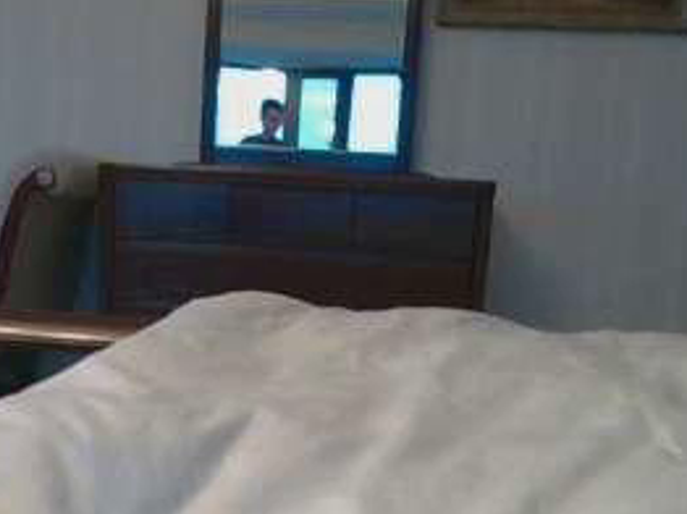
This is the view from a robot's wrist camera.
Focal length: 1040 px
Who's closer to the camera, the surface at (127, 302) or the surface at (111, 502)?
The surface at (111, 502).
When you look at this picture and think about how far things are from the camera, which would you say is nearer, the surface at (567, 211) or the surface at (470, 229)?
The surface at (470, 229).
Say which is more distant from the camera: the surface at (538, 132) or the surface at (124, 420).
The surface at (538, 132).
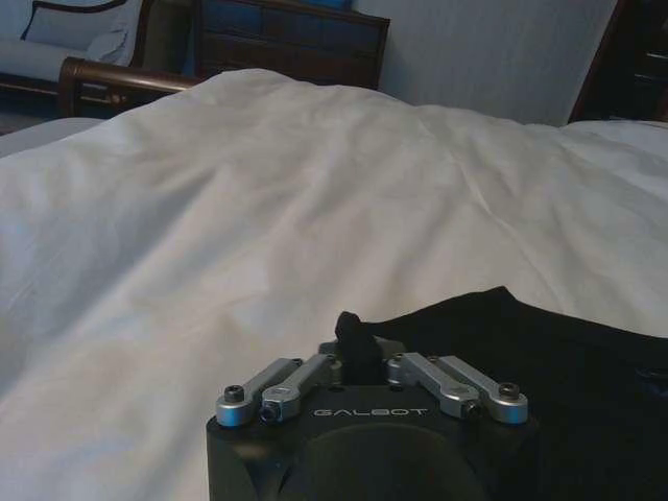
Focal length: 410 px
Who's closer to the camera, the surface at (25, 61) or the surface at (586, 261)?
The surface at (586, 261).
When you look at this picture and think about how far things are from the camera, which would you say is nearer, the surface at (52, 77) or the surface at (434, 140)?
The surface at (434, 140).
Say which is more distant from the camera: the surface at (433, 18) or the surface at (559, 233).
The surface at (433, 18).
